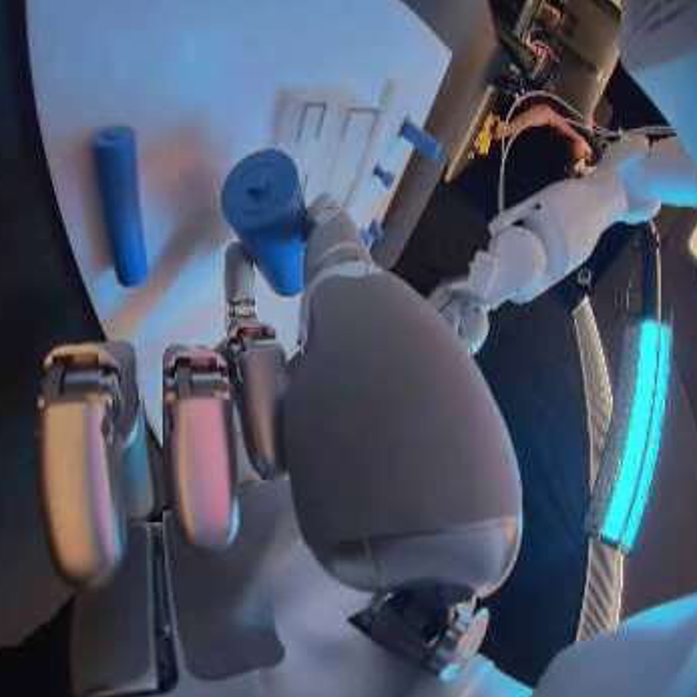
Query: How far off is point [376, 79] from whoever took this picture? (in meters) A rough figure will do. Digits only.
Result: 0.16
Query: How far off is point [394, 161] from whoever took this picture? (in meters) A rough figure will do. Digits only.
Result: 0.29
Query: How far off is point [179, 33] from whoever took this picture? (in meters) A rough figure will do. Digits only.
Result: 0.05
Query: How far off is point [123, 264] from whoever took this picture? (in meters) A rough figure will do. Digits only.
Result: 0.08
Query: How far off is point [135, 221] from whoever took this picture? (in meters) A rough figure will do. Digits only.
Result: 0.07
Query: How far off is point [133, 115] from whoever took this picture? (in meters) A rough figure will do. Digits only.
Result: 0.06
